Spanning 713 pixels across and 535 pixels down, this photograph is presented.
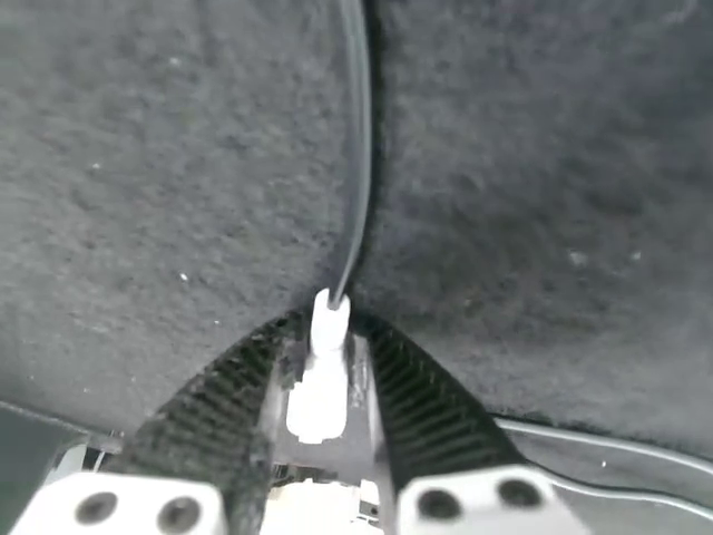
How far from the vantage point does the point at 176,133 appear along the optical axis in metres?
0.08

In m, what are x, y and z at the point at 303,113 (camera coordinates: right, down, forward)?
(-0.007, -0.021, 0.071)

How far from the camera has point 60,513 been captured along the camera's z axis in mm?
71

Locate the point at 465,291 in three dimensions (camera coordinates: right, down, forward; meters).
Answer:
(0.022, 0.006, 0.098)

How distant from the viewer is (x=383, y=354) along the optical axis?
11.0 cm

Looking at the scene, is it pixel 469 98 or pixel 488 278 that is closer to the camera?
pixel 469 98

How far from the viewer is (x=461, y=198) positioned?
0.08 meters

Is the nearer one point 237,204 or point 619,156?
point 619,156

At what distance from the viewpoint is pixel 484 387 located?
5.06 inches

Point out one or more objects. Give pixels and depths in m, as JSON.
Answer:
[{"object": "black cloth table", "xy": [535, 168], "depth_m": 0.072}, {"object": "small white two-prong plug", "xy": [316, 391], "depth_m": 0.125}]

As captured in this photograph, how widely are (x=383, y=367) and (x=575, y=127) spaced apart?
6.1 centimetres

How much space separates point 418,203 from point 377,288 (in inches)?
1.03

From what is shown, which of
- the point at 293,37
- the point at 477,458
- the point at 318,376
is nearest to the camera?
the point at 293,37

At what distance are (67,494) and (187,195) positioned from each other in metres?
0.05

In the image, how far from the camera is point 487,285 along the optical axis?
0.10m

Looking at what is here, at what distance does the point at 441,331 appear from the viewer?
0.11 meters

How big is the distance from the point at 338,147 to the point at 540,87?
29 millimetres

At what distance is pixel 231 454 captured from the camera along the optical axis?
0.281 feet
